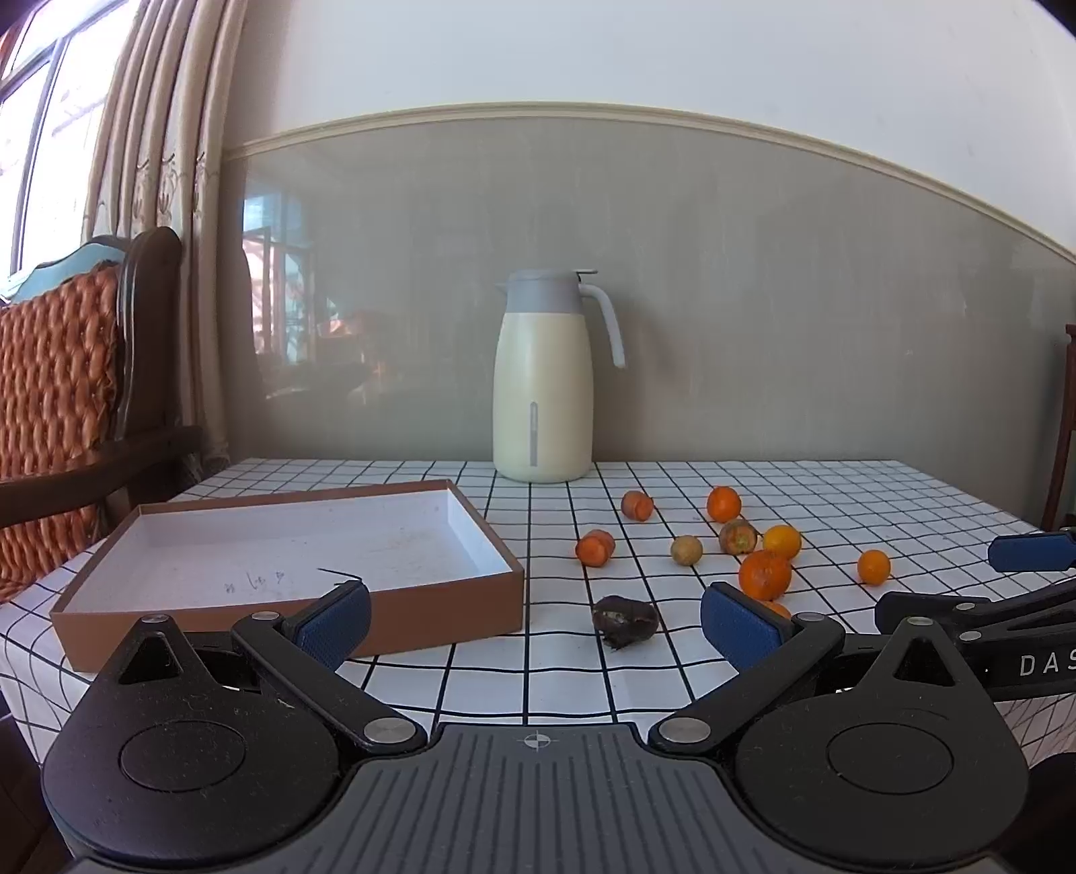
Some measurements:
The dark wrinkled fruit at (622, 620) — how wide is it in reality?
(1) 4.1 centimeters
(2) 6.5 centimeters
1
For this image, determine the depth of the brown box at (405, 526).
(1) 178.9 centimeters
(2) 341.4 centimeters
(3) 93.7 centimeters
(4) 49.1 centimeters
4
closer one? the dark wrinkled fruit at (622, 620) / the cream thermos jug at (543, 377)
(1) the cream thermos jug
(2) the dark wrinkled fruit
2
